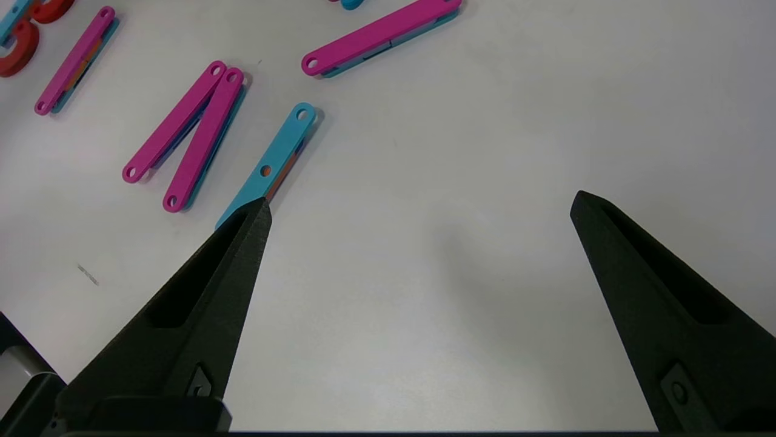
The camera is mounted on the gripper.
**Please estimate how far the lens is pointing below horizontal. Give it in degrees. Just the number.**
67

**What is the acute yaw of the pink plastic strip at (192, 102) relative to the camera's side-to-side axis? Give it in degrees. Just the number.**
48

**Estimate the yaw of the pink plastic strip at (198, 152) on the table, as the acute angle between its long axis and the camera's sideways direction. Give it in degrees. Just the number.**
67

